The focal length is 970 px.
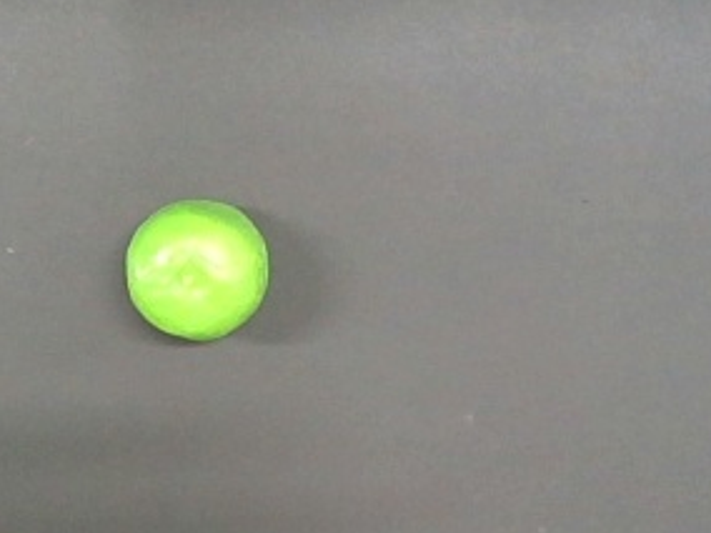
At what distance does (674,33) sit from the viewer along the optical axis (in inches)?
22.28

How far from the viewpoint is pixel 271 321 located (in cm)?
57.9

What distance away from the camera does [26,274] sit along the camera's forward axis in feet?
1.87

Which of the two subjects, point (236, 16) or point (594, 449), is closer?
point (236, 16)

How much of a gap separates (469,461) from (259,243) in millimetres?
191

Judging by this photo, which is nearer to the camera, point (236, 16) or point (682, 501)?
point (236, 16)

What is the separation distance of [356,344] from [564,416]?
0.14 meters

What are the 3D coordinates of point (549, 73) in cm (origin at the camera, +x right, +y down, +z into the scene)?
(11.0, -10.9, 56.6)

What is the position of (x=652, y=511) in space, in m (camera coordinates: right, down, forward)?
(0.185, 0.153, 0.600)

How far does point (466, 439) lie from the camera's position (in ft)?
1.94

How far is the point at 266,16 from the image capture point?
1.830 feet

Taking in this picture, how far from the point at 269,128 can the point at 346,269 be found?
0.305ft

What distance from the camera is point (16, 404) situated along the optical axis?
0.58 m

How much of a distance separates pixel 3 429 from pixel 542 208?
0.35 m

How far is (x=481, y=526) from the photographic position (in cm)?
59.8

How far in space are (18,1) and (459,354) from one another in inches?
12.83

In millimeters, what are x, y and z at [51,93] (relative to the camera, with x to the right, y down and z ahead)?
(-175, -99, 559)

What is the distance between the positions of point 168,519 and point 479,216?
26.6cm

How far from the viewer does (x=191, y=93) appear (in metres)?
0.56

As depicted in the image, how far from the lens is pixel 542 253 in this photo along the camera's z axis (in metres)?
0.58
